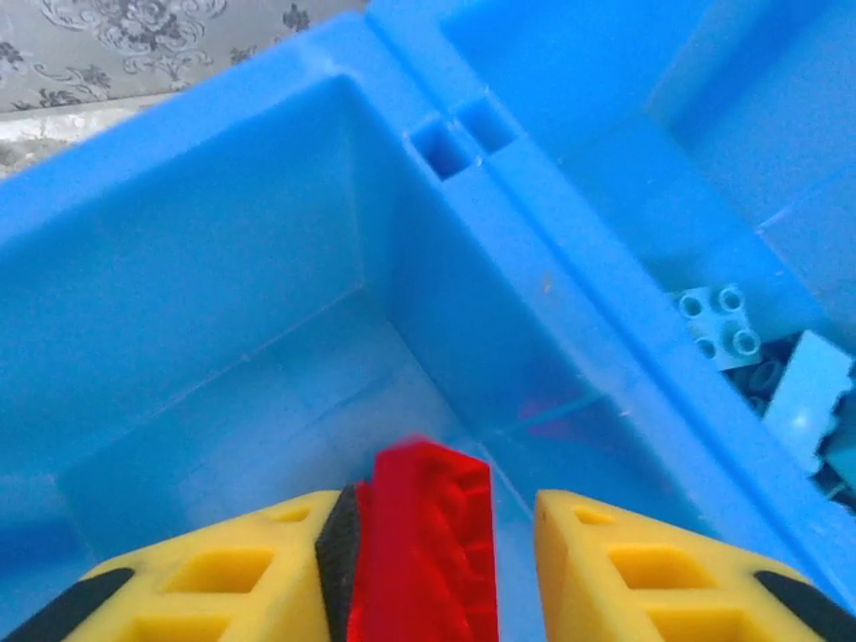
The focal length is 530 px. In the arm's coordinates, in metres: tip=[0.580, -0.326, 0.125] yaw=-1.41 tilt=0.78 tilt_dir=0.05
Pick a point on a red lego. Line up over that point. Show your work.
Red lego: at (428, 535)
Where the gripper would land: (424, 514)
Error right in the image ≈ 0.001 m
Error up in the image ≈ -0.005 m
Image right, in the arm's axes = (cos(yaw), sin(yaw)) = (cos(-1.41), sin(-1.41)) = (0.160, -0.987)
Image up, in the arm's axes = (-sin(yaw), cos(yaw)) = (0.987, 0.160)
Move = error right × image right + error up × image up = 0.001 × (0.160, -0.987) + (-0.005) × (0.987, 0.160) = (-0.005, -0.002) m
New position = tip + move = (0.580, -0.326) + (-0.005, -0.002) = (0.575, -0.328) m
Length of the move = √((-0.005)² + (-0.002)²) = 0.005 m
Already lined up (within 0.02 m)? 0.005 < 0.02, so yes
